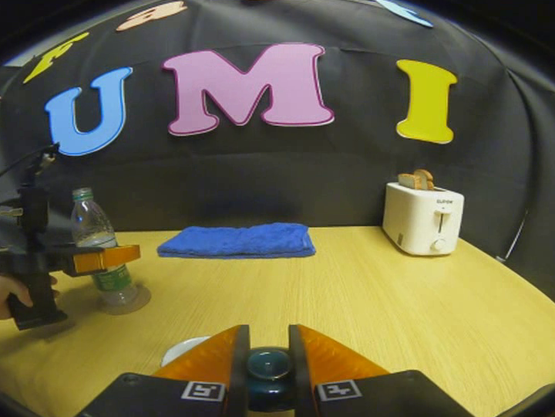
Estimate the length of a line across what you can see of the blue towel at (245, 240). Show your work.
Actual span ≈ 36.8 cm
Edges: (164, 242), (310, 239)
Span in the image = sqrt((310 - 164)^2 + (242 - 239)^2) = 146 px
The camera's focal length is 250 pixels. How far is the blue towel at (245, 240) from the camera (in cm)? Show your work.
Depth = focal length * actual span / span in the image = 250 * 36.8 / 146 = 63.0 cm
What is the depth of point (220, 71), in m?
0.47
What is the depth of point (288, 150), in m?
0.58
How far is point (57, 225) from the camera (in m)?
0.68
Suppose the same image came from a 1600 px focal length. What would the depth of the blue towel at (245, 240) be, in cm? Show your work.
Depth = focal length * actual span / span in the image = 1600 * 36.8 / 146 = 403.3 cm
